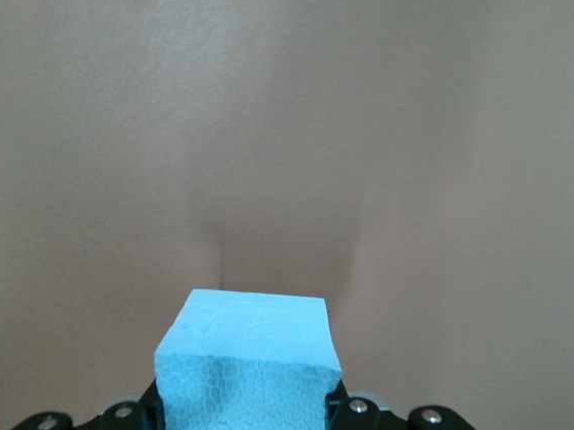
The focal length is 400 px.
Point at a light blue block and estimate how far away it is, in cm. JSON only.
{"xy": [248, 365], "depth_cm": 11.9}
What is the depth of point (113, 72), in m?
0.197
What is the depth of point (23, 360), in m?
0.218
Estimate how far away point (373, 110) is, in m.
0.205
